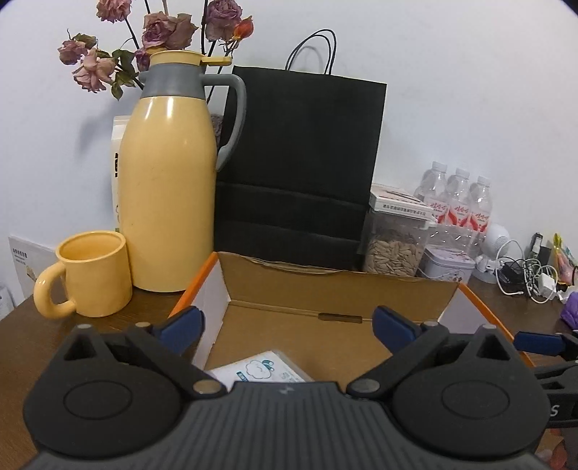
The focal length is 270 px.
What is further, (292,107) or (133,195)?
(292,107)

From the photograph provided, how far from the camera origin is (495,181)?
493mm

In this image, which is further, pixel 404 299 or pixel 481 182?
pixel 481 182

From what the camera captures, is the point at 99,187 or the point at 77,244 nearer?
the point at 77,244

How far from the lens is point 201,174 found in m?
0.311

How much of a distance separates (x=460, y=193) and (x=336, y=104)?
0.333 metres

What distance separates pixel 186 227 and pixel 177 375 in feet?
0.910

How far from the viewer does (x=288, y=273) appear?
31.4 centimetres

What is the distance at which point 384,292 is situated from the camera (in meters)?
0.320

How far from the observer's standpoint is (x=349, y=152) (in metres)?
0.397

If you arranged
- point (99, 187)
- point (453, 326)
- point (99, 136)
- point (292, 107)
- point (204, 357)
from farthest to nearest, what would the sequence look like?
point (99, 187)
point (99, 136)
point (292, 107)
point (453, 326)
point (204, 357)

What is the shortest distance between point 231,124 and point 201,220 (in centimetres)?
17.8

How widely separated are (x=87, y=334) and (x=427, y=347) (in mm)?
119

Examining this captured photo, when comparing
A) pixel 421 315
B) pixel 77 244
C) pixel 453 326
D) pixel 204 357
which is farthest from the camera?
pixel 421 315

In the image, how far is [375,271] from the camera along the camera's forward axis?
45.2 centimetres

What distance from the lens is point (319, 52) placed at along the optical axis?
436 mm

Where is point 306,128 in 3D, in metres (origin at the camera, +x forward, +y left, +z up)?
(0.396, -0.031, 0.178)

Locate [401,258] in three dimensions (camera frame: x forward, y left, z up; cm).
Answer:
(43.4, -19.7, -2.9)

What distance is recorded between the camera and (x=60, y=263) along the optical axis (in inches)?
8.60

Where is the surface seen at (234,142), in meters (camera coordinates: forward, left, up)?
(0.311, 0.064, 0.121)

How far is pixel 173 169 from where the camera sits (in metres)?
0.284

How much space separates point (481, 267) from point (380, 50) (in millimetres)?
534

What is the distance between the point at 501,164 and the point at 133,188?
736 mm
